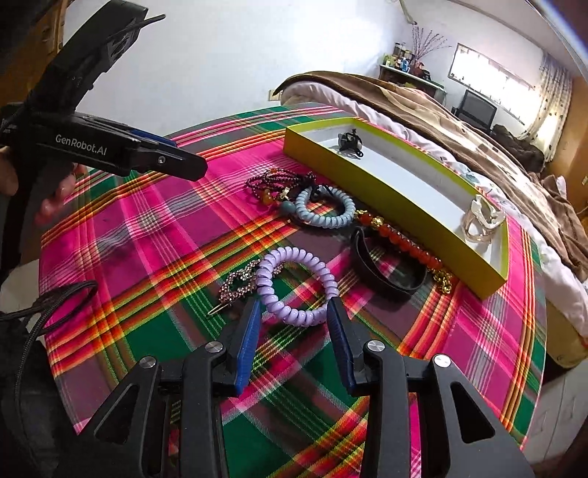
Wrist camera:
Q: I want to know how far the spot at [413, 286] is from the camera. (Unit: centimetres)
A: 15.4 centimetres
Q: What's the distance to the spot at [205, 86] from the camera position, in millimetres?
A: 1037 millimetres
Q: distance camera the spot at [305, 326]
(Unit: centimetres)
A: 12.0 centimetres
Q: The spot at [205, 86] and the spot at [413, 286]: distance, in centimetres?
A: 146.4 centimetres
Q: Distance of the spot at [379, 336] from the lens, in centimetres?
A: 12.7 centimetres
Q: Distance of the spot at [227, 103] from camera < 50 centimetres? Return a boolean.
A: false
